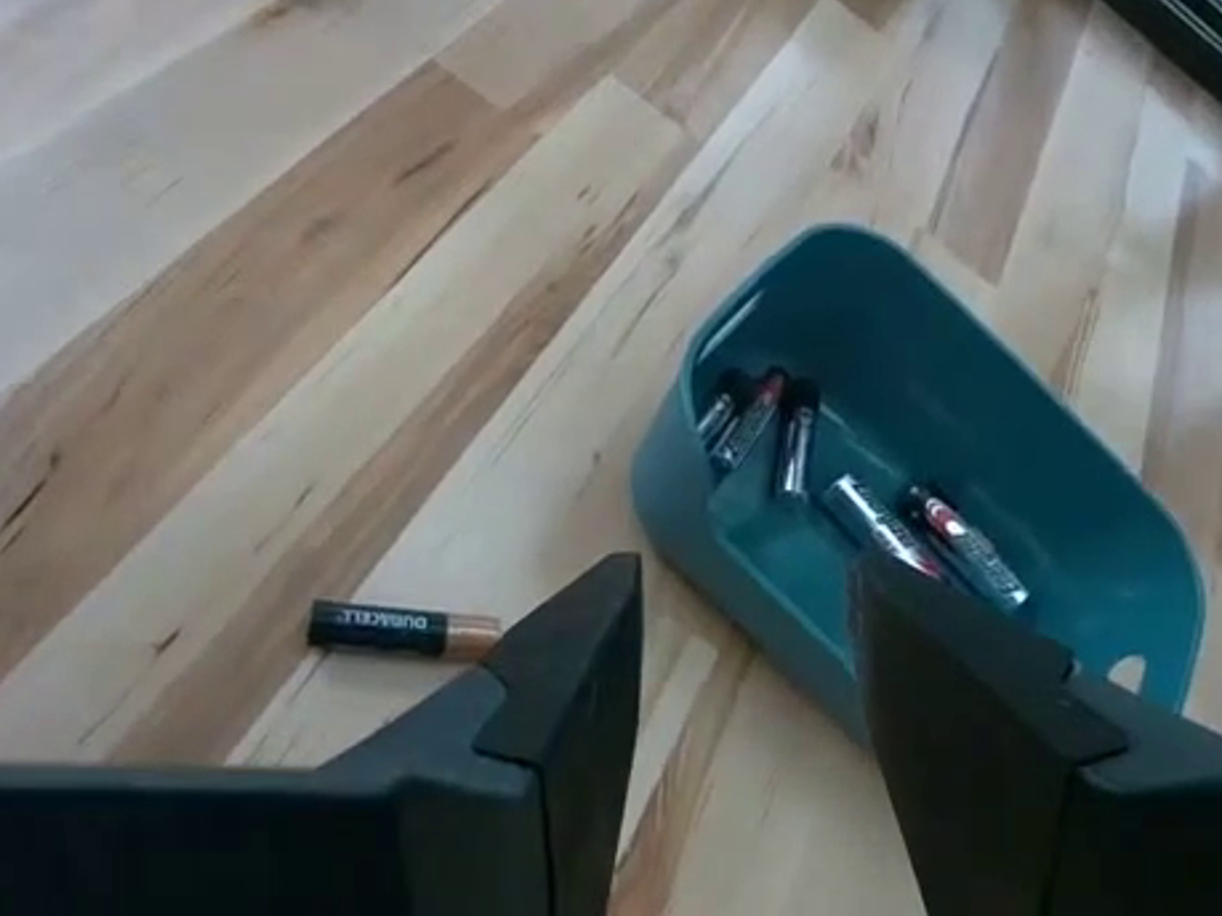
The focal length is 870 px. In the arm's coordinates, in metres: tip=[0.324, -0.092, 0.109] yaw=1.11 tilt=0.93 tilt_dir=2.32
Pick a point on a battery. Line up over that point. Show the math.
Battery: at (967, 544)
Going straight down, the gripper lands at: (506, 745)
Offset right in the image ~ 0.141 m
Offset up in the image ~ 0.070 m
Image right, in the arm's axes = (cos(yaw), sin(yaw)) = (cos(1.11), sin(1.11)) = (0.445, 0.896)
Image up, in the arm's axes = (-sin(yaw), cos(yaw)) = (-0.896, 0.445)
Move = offset right * image right + offset up * image up = 0.141 * (0.445, 0.896) + 0.070 * (-0.896, 0.445) = (0.000, 0.157) m
New position = tip + move = (0.324, -0.092) + (0.000, 0.157) = (0.324, 0.065) m
Distance to move = sqrt(0.000**2 + 0.157**2) = 0.157 m
Lined up before moving (within 0.02 m)? 0.157 >= 0.02, so no
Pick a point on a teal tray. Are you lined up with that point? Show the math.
Teal tray: at (943, 414)
Going straight down, the gripper lands at: (506, 745)
Offset right in the image ~ 0.120 m
Offset up in the image ~ 0.103 m
Image right, in the arm's axes = (cos(yaw), sin(yaw)) = (cos(1.11), sin(1.11)) = (0.445, 0.896)
Image up, in the arm's axes = (-sin(yaw), cos(yaw)) = (-0.896, 0.445)
Move = offset right * image right + offset up * image up = 0.120 * (0.445, 0.896) + 0.103 * (-0.896, 0.445) = (-0.039, 0.153) m
New position = tip + move = (0.324, -0.092) + (-0.039, 0.153) = (0.285, 0.061) m
Distance to move = sqrt((-0.039)**2 + 0.153**2) = 0.158 m
Lined up (within 0.02 m)? 0.158 >= 0.02, so no
